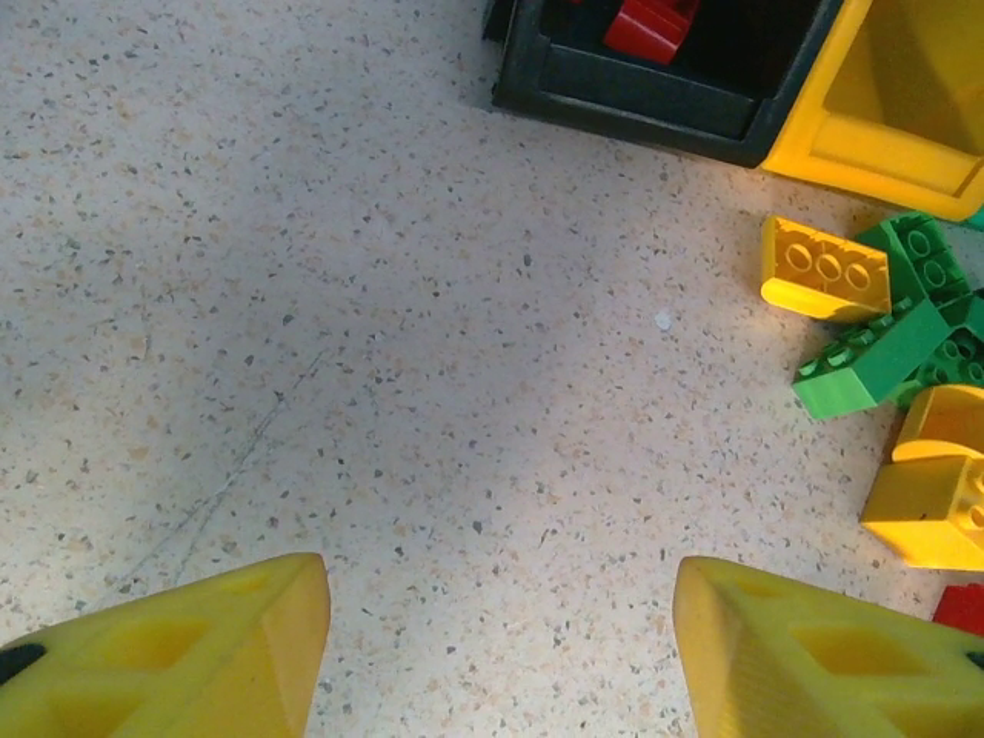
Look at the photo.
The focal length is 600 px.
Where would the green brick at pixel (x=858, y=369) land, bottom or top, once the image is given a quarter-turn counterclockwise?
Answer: top
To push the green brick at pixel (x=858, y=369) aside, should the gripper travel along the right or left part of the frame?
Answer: right
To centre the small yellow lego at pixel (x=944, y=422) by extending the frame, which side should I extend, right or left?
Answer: right
